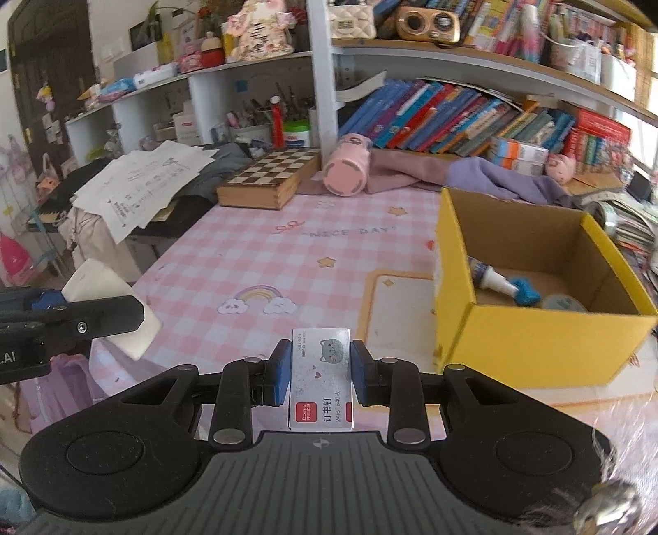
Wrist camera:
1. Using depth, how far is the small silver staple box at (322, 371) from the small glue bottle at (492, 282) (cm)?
Approximately 33 centimeters.
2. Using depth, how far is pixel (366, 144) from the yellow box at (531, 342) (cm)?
Approximately 55 centimeters.
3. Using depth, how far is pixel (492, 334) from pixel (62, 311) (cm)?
Approximately 28 centimeters.
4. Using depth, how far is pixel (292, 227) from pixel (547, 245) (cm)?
Approximately 43 centimeters.
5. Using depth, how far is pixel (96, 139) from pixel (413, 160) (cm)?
Approximately 142 centimeters.
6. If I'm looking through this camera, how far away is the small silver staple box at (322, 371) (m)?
Approximately 0.13 meters.
